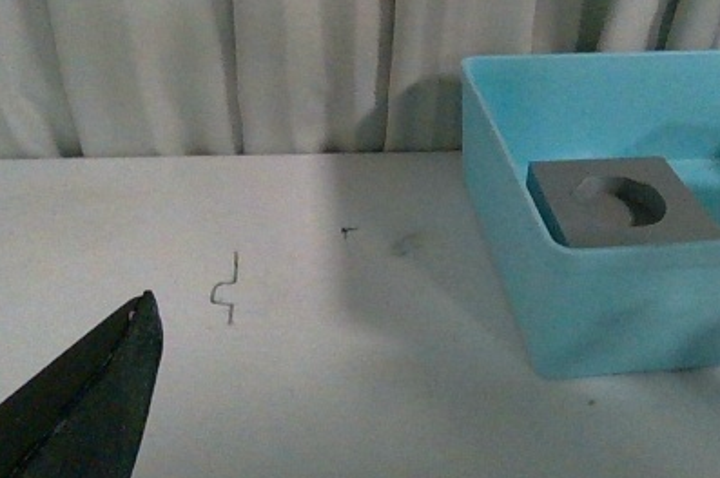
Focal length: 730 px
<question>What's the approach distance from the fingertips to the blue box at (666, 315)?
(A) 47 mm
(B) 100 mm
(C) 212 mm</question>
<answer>C</answer>
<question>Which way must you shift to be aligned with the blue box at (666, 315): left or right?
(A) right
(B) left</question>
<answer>A</answer>
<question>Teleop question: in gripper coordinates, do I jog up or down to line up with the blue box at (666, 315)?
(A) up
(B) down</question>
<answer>B</answer>
